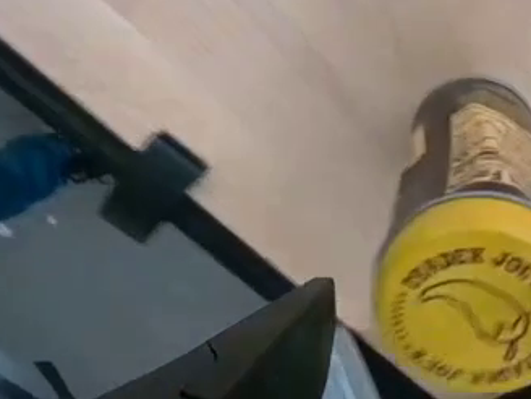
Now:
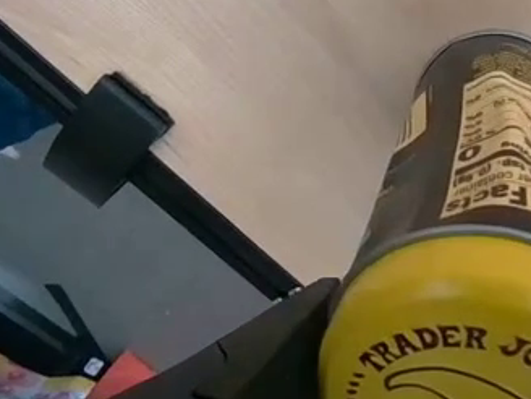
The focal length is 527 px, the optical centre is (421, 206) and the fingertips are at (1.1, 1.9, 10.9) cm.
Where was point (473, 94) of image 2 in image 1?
[458, 120]
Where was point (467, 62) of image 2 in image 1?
[451, 100]
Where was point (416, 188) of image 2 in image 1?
[426, 182]
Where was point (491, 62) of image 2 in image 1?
[469, 98]
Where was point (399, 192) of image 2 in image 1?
[412, 188]
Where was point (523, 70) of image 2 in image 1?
[492, 102]
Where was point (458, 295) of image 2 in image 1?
[465, 229]
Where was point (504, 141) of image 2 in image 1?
[483, 146]
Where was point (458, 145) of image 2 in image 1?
[452, 153]
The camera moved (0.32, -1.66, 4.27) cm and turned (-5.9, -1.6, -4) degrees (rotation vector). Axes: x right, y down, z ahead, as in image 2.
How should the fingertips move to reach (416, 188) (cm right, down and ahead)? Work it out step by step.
Same point in image 1: (426, 182)
Lens distortion: small
With the camera's turn undone = (426, 182) rotated by (5.9, 1.6, 4) degrees = (444, 128)
Disparity in y = 128 − 188 = -60 px
Pixels from centre = 128 − 206 = -78 px
Depth = (focal length × move down − pixels from centre × move ahead) / disparity = (527 × (-1.66) − (-78) × 4.27) / (-60) = (-874.82 − (-333.06)) / (-60) = -541.76 / (-60) = 9.0 cm
Right of the camera = (x − centre x) × depth / focal length = (416 − 421) × 9.0 / 527 = -0.1 cm
Down from the camera = (y − centre y) × depth / focal length = (188 − 206) × 9.0 / 527 = -0.3 cm
From the fingertips = (right, down, depth) − fingertips = (-0.1, -0.3, 9.0) − (1.1, 1.9, 10.9) = (-1.2, -2.2, -1.9) cm
Between the fingers? no
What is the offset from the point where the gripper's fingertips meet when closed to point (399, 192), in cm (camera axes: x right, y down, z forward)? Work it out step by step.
Same point in image 1: (412, 188)
Lens distortion: small
With the camera's turn undone = (412, 188) rotated by (5.9, 1.6, 4) degrees = (430, 133)
Disparity in y = 133 − 192 = -59 px
Pixels from centre = 133 − 206 = -73 px
Depth = (focal length × move down − pixels from centre × move ahead) / disparity = (527 × (-1.66) − (-73) × 4.27) / (-59) = (-874.82 − (-311.71)) / (-59) = -563.11 / (-59) = 9.5 cm
Right of the camera = (x − centre x) × depth / focal length = (399 − 421) × 9.5 / 527 = -0.4 cm
Down from the camera = (y − centre y) × depth / focal length = (192 − 206) × 9.5 / 527 = -0.3 cm
From the fingertips = (right, down, depth) − fingertips = (-0.4, -0.3, 9.5) − (1.1, 1.9, 10.9) = (-1.5, -2.2, -1.4) cm
Between the fingers? no
